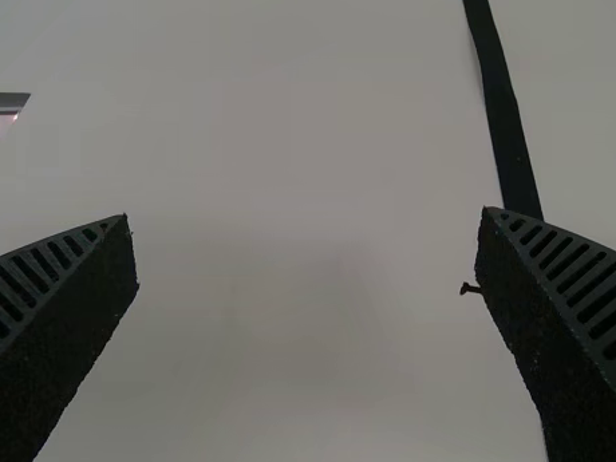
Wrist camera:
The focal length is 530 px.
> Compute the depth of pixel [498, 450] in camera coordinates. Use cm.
25.1 cm
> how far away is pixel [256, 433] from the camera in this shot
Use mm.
263 mm
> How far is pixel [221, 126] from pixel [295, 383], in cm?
20.6 cm
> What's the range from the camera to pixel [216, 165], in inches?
14.7 in
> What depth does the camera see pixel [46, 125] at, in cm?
40.4 cm
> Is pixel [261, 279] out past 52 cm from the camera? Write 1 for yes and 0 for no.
0
